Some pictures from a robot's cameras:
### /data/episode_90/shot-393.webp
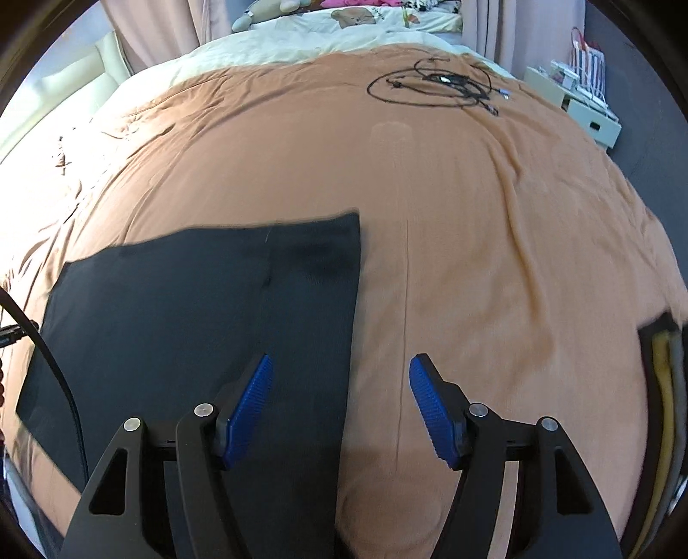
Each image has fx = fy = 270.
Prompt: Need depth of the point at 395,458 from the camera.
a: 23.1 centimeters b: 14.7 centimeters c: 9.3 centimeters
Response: b

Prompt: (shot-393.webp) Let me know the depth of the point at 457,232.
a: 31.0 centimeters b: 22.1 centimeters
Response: b

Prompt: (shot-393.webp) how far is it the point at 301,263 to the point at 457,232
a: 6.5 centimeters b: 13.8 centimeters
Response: b

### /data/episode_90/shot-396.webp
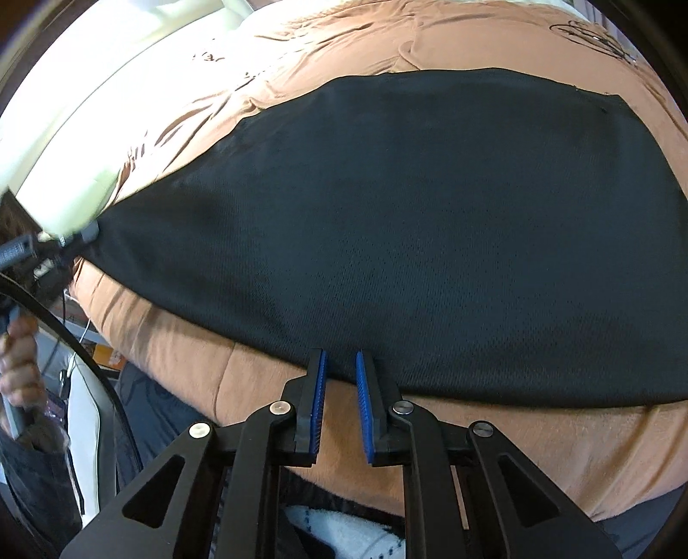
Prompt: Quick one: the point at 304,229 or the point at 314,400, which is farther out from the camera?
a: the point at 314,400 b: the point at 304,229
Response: b

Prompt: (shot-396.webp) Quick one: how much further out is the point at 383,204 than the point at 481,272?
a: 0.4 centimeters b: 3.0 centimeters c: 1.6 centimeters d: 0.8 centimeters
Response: b

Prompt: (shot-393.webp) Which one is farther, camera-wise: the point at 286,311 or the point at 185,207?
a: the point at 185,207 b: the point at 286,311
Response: a

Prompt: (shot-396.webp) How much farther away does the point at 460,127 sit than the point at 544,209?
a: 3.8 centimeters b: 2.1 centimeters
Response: a

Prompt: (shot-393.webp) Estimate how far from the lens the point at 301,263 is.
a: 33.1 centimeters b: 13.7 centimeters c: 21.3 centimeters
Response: c

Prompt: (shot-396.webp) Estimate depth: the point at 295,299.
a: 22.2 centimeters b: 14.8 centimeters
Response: b

